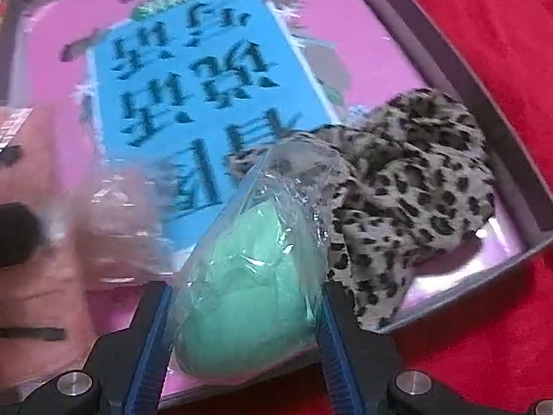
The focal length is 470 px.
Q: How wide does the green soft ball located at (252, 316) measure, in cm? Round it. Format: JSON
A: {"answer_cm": 3}
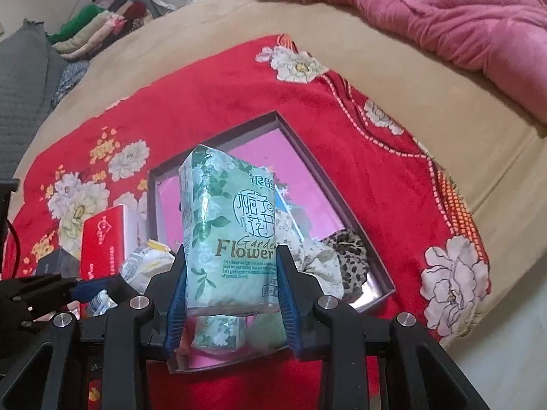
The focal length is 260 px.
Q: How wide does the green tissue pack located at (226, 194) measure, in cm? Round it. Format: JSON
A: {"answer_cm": 4}
